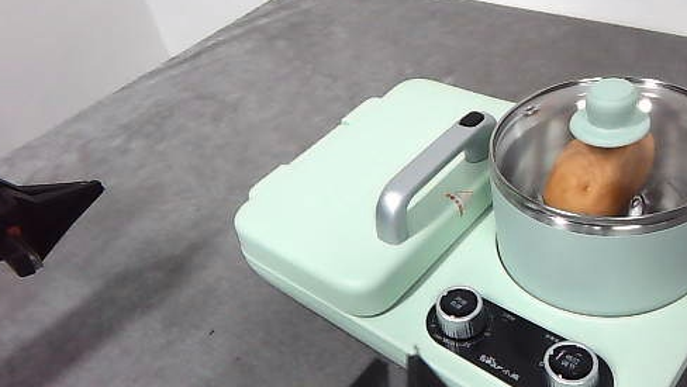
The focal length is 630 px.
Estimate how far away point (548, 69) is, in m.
0.77
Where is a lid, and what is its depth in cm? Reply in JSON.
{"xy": [306, 223], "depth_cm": 50.4}
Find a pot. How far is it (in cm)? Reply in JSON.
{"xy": [600, 265], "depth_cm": 39.8}
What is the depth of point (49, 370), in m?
0.56
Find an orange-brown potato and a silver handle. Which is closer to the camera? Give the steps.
Orange-brown potato: pixel (594, 180), depth ≈ 42.1 cm
Silver handle: pixel (469, 134), depth ≈ 48.9 cm
Comparison: 42.1 < 48.9
Closer: orange-brown potato
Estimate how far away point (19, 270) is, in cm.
50.2
